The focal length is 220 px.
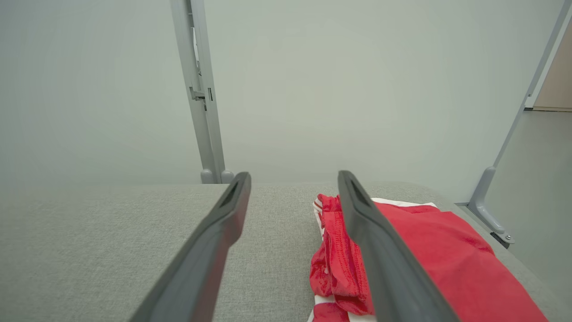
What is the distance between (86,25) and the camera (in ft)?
1.748

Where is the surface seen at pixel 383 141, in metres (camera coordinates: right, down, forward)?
(0.309, -0.059, 0.693)

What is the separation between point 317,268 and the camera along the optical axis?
233mm

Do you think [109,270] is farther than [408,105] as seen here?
No

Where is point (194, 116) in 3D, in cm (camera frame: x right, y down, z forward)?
(-26.8, -12.7, 64.7)

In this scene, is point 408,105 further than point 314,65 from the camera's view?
Yes

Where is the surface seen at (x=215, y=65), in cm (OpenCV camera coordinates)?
(-18.5, -24.9, 58.2)

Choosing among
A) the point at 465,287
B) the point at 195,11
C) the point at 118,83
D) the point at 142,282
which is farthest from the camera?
the point at 118,83

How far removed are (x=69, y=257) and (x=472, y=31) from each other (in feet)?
3.085

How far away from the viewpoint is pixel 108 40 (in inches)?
21.66

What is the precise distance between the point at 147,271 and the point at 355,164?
2.061 ft

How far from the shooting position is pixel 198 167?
722 millimetres

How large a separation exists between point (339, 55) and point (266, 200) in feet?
1.435

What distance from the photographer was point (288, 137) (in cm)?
67.7

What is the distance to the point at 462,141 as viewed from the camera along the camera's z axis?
0.704 m

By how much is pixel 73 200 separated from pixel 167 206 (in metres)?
0.181

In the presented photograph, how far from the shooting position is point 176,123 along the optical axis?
2.154 feet

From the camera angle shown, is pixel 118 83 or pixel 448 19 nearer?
pixel 448 19

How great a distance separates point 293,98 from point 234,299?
51.9 cm

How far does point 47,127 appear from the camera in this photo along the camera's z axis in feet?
2.111

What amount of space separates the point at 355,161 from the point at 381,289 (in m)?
0.691

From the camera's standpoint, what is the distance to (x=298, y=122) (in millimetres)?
658

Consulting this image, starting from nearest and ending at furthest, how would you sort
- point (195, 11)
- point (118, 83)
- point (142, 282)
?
point (142, 282), point (195, 11), point (118, 83)
